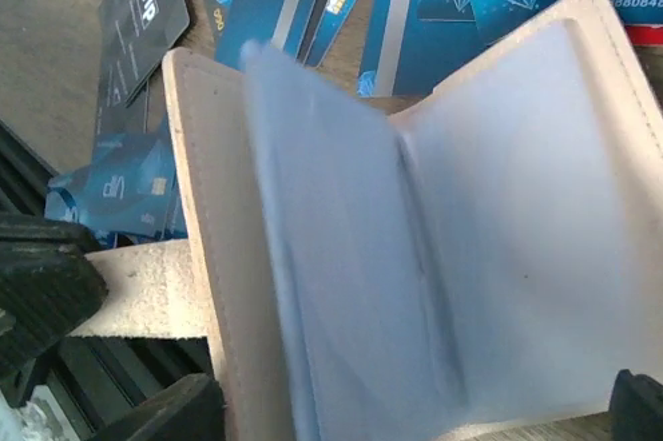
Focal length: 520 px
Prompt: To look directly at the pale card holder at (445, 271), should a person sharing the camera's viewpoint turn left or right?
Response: Right.

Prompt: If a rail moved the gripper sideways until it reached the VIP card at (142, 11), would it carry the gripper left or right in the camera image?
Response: Left.

